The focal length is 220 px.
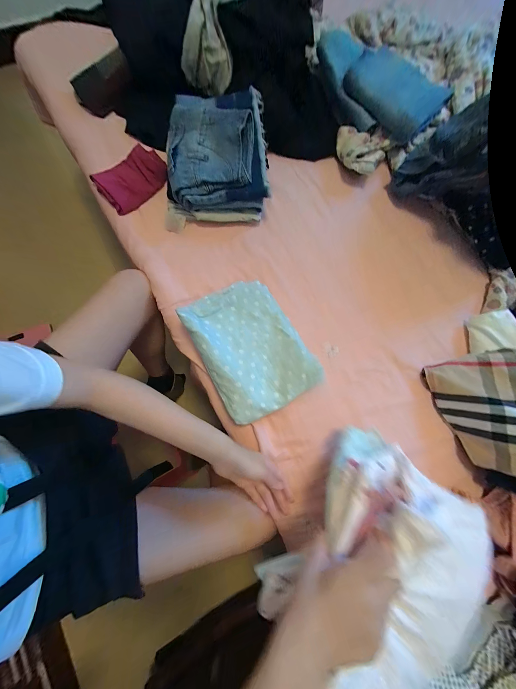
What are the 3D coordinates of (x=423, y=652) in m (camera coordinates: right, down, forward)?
(0.183, 0.339, 0.240)

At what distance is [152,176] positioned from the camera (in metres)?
0.533

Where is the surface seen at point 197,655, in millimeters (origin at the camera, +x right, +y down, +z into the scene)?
(-186, 960, 672)

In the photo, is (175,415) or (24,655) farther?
(24,655)

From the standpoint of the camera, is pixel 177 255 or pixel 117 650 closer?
pixel 177 255

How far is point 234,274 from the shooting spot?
52.0 cm

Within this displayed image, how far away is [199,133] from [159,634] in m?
1.471

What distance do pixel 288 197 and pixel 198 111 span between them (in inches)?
9.41

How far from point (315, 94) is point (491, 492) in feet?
3.269

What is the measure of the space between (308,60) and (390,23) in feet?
1.123

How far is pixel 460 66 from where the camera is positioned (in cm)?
62.4

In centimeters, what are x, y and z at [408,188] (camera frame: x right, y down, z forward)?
(37.6, -38.9, 54.2)

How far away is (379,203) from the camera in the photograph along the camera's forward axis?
57.2 cm

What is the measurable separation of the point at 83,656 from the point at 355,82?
183.2cm

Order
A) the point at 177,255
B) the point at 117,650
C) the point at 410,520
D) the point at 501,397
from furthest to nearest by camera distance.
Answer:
the point at 117,650
the point at 177,255
the point at 501,397
the point at 410,520

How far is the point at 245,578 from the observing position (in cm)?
79.7

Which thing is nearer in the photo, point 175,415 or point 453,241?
point 175,415

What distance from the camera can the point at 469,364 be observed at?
424 mm

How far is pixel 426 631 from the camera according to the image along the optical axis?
243mm

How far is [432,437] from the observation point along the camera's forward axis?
435 millimetres

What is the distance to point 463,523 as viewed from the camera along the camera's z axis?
0.935 ft

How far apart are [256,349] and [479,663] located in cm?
58.4

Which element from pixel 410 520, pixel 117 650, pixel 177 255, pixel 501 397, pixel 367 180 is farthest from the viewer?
pixel 117 650
